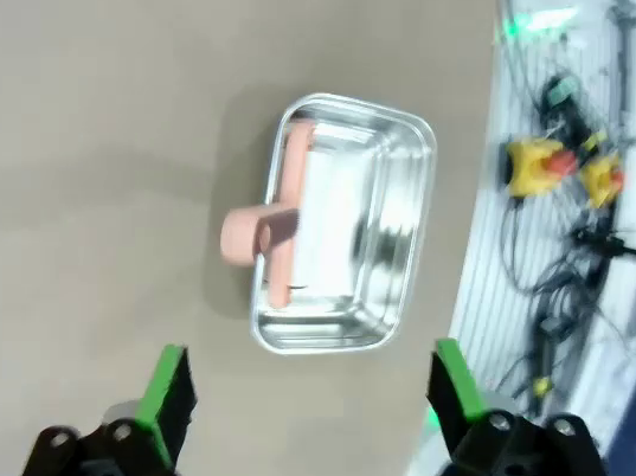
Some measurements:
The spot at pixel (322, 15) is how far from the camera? 32.5 cm.
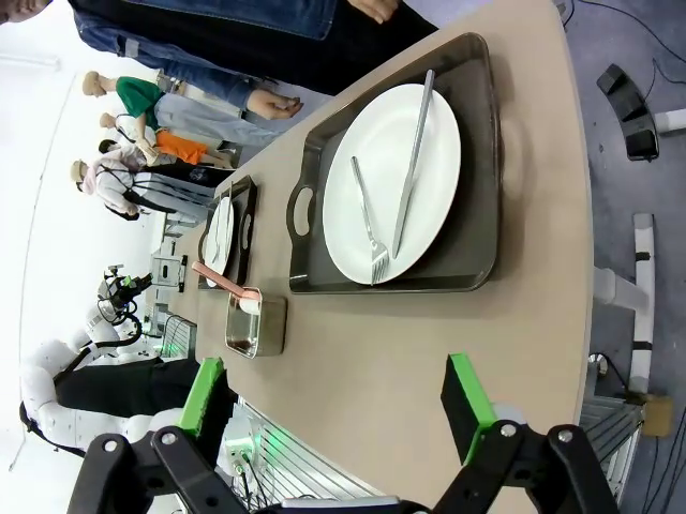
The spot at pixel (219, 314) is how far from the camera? 103.1 cm.
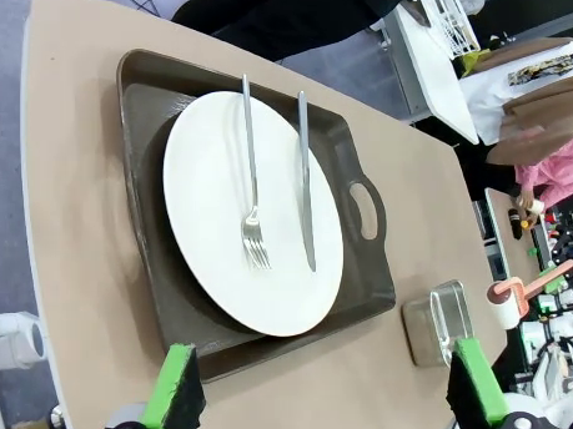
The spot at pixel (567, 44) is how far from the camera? 164.8 cm.
